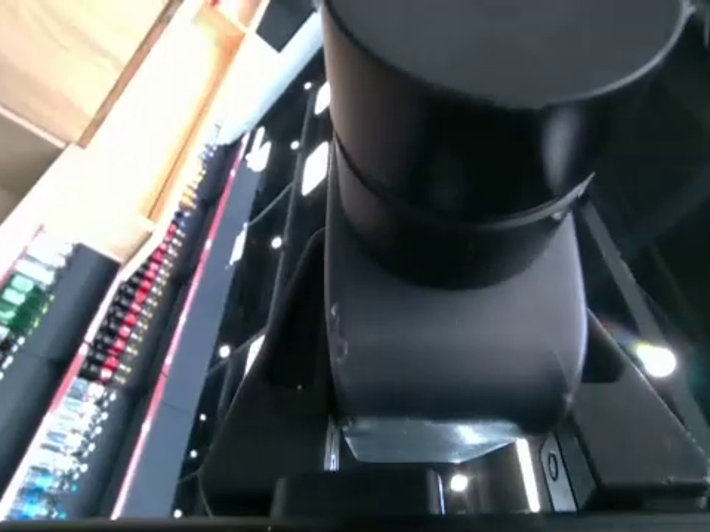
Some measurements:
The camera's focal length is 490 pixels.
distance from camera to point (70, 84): 74.3 centimeters
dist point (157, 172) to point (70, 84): 29.2 centimeters
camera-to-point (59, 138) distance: 79.5 centimeters
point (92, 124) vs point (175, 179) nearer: point (92, 124)
